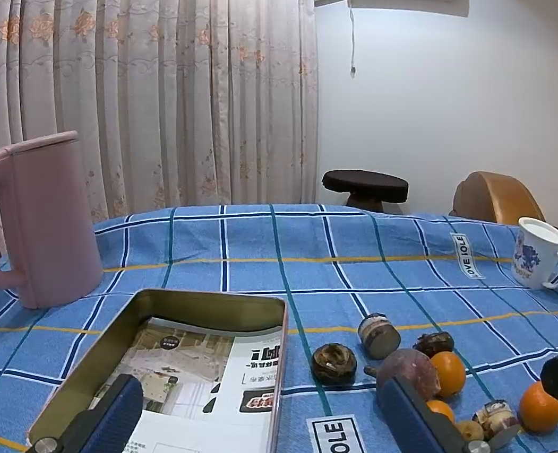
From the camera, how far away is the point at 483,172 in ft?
4.849

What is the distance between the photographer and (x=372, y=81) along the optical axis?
2.444 metres

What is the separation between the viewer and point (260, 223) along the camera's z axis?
0.492m

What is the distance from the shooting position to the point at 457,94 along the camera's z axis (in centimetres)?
219.4

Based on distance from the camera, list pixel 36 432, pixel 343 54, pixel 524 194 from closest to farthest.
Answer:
pixel 36 432
pixel 524 194
pixel 343 54

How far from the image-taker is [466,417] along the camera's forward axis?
20.3 centimetres

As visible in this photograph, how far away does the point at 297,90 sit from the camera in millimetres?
2297

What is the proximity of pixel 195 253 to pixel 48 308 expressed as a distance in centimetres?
22.3

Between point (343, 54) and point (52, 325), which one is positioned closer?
point (52, 325)

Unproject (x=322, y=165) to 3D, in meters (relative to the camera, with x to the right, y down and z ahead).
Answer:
(0.370, -0.535, 2.777)

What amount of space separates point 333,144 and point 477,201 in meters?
1.432

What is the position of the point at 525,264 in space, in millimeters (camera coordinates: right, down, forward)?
(412, 40, 428)

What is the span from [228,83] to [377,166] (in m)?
1.531

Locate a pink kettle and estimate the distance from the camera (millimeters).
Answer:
(36, 220), 312 millimeters

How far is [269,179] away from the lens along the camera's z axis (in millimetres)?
2190

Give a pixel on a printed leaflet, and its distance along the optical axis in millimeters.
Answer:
[198,400], 223 millimeters

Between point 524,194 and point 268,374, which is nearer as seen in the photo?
point 268,374

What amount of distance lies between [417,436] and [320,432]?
150 mm

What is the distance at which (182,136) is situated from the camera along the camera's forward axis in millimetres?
1423

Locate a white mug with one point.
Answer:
(540, 254)

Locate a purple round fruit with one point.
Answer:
[409, 371]
